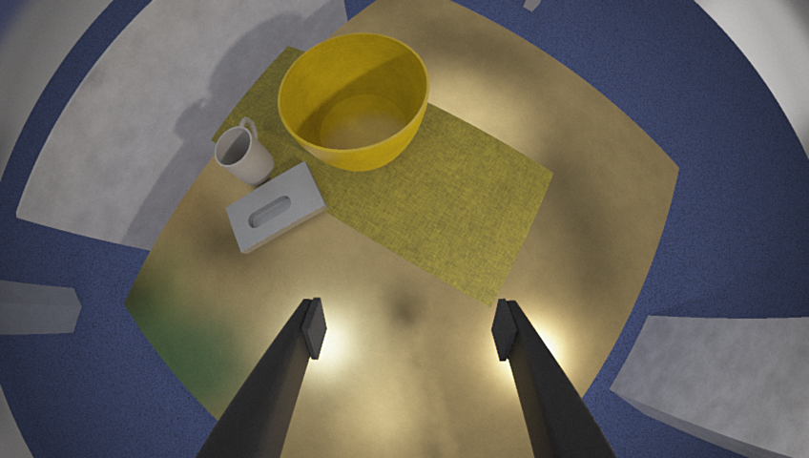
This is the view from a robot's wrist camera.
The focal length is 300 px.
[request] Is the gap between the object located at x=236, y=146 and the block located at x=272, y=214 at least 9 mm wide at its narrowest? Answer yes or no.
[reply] yes
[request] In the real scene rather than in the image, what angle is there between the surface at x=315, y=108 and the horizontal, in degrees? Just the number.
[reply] 73
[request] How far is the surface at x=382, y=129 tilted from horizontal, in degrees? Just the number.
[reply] 0
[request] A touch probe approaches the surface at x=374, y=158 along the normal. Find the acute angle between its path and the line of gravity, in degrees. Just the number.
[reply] 82
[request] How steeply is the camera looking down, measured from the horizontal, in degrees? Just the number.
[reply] 79
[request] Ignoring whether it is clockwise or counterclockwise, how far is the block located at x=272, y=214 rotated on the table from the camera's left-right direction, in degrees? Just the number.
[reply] 28
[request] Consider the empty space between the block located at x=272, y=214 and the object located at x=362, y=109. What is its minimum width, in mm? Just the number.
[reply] 27
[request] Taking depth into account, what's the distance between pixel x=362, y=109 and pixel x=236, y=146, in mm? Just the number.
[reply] 245
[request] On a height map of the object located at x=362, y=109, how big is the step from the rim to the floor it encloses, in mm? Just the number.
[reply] 136
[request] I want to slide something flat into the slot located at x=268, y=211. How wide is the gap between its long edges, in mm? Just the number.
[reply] 28
